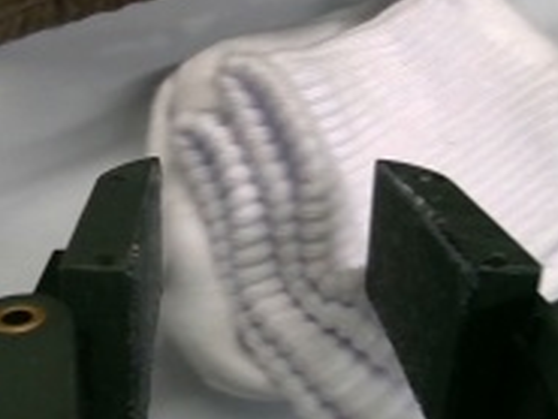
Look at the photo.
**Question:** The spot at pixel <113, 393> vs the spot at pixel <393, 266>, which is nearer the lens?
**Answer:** spot at pixel <113, 393>

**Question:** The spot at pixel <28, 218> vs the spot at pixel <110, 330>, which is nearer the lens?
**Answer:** spot at pixel <110, 330>

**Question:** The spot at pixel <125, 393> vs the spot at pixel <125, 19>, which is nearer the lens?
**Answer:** spot at pixel <125, 393>

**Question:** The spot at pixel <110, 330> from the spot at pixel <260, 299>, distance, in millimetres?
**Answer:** 38

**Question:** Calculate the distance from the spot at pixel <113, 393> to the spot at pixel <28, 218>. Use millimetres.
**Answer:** 63

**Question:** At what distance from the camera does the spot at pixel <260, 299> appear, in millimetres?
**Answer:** 105

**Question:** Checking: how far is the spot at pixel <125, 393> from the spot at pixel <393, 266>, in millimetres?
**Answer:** 42

